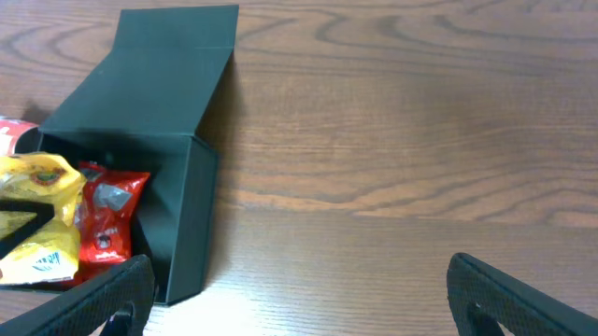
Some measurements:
how far forward must the claw go to be level with the box at [123, 124]
27.0 centimetres
Relative to where the hand is now, is the box at [123, 124] left or right?
left
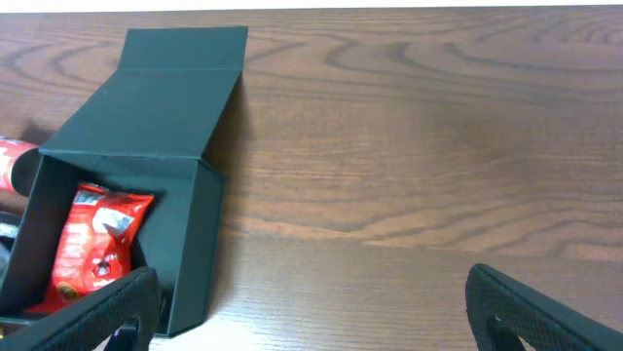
how far forward must the claw go to be level with the box at [128, 145]
27.0 centimetres
Relative to where the hand is now, is the box at [128, 145] left or right?
left
